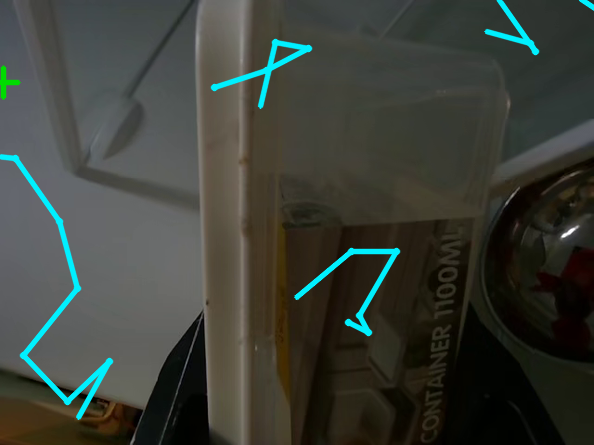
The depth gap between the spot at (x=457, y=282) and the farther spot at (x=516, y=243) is 0.289 meters.
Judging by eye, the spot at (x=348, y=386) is 0.067 meters from the camera.
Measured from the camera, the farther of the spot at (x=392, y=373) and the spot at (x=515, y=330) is the spot at (x=515, y=330).
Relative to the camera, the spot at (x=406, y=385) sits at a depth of 0.066 meters.
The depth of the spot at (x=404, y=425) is 0.067 meters.
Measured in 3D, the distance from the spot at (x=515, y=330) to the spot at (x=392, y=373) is 0.343 meters.
